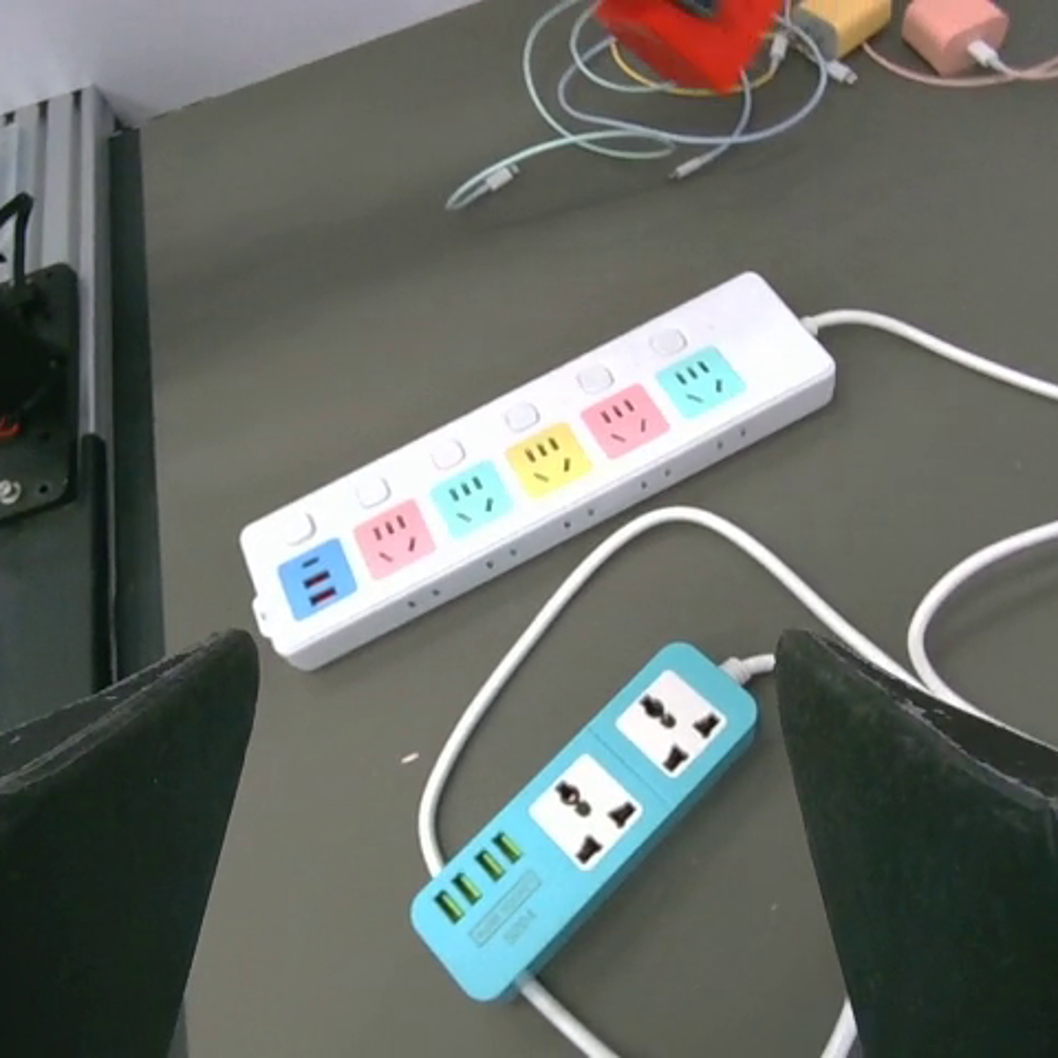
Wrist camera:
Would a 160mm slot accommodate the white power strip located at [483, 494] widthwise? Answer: yes
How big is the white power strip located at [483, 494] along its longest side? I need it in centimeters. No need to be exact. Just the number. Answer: 30
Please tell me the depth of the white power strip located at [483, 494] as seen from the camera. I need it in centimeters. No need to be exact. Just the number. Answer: 42
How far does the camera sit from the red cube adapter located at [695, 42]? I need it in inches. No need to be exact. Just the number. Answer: 16
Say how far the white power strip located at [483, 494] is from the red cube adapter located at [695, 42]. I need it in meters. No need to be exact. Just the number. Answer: 0.23
